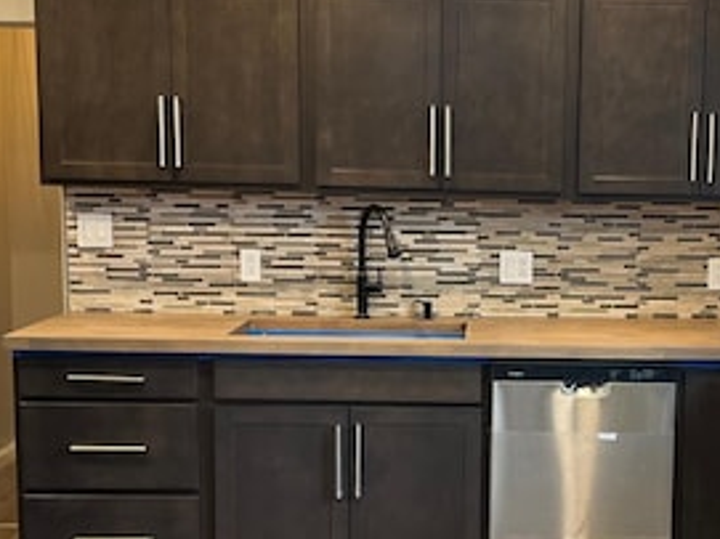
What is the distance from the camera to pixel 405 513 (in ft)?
12.5

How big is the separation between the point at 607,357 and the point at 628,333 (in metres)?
0.29

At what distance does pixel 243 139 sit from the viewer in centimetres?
409

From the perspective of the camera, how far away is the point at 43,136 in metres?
4.14

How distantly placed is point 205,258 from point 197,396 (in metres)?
0.74

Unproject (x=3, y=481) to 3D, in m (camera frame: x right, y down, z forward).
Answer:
(-1.64, 1.00, 5.64)

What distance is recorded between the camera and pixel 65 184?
13.8 ft

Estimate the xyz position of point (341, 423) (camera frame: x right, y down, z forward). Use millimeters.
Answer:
(-56, 508, 3807)

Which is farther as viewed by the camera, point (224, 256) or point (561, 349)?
point (224, 256)

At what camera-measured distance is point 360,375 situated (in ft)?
12.4

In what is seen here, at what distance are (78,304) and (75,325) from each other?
372 millimetres

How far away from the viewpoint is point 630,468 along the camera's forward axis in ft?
12.1

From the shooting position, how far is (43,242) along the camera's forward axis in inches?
232

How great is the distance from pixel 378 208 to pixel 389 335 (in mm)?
516

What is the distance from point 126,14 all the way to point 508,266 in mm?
1592

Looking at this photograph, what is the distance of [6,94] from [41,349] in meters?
2.37

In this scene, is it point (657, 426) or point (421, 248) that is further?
point (421, 248)

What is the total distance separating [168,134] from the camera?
4.10 meters

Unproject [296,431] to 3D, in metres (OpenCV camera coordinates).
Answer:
(-0.20, 0.53, 3.83)

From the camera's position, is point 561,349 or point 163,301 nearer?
point 561,349

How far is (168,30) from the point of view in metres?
4.08
